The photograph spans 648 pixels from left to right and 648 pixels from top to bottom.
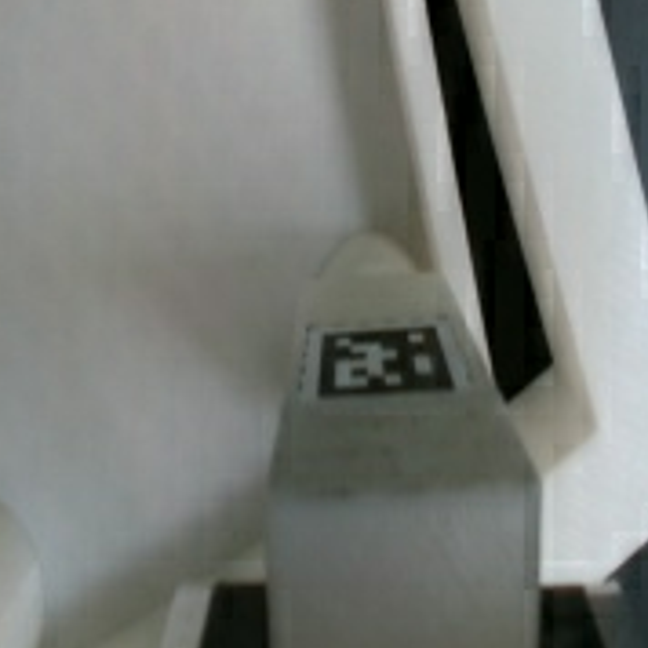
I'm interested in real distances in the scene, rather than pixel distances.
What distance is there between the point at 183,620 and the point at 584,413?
0.088 metres

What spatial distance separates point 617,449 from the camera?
0.405ft

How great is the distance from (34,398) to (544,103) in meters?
0.132

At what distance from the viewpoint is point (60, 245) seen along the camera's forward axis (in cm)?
15.1

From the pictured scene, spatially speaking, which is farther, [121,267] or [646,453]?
[121,267]

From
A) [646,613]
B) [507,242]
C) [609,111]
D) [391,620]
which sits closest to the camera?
[391,620]

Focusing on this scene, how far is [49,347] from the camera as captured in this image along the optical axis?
0.506 feet

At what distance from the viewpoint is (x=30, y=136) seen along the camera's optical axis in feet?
0.484

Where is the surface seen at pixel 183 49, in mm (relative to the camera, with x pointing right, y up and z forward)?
(-34, 38, 143)

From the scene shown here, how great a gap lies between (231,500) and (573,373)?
0.089 metres

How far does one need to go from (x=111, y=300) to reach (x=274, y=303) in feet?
0.138

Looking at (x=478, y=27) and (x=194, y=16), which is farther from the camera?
(x=194, y=16)

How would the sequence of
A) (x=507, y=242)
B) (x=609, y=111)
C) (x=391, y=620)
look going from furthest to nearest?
(x=507, y=242), (x=609, y=111), (x=391, y=620)

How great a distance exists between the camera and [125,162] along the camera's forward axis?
0.147 meters

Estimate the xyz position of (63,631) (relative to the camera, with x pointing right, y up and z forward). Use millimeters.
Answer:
(-72, -48, 164)

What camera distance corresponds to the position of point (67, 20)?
144mm

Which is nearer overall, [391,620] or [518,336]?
[391,620]

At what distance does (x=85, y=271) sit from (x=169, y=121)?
0.102 ft

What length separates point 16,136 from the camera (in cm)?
14.8

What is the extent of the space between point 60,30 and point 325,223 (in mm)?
69

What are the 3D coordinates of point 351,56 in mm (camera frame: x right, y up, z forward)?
(7, 37, 141)

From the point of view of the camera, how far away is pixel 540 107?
115 mm

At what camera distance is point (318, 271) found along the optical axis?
5.81 inches
